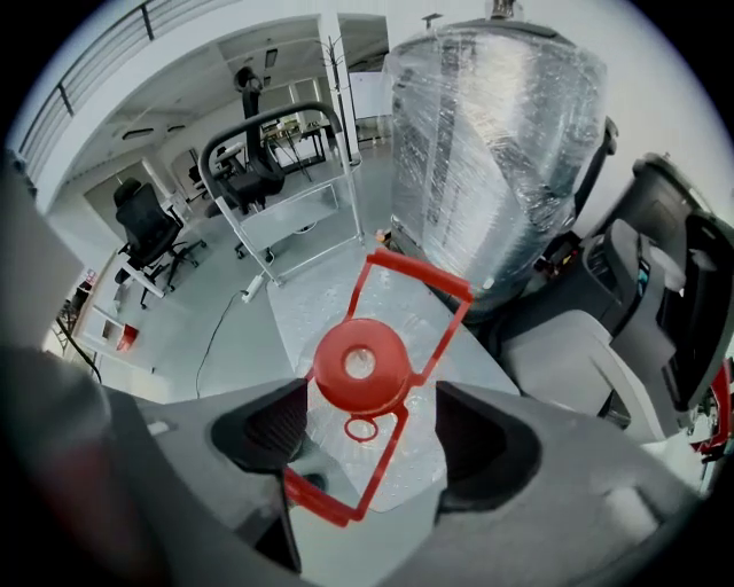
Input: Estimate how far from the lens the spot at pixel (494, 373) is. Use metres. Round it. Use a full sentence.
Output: The spot at pixel (494, 373) has a depth from the camera of 0.52 m.
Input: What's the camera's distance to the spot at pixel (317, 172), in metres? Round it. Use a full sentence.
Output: The z-distance from the camera to the spot at pixel (317, 172) is 2.18 m.
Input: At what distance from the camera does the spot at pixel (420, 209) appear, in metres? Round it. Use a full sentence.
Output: From where the picture was taken, the spot at pixel (420, 209) is about 0.62 m away.
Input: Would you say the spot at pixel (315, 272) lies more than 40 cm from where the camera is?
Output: Yes.
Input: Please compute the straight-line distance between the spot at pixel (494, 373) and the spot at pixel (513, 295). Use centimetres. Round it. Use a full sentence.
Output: The vector from the spot at pixel (494, 373) to the spot at pixel (513, 295) has a length of 37 cm.
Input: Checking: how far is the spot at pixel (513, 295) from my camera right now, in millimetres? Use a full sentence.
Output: The camera sees the spot at pixel (513, 295) at a depth of 650 mm.
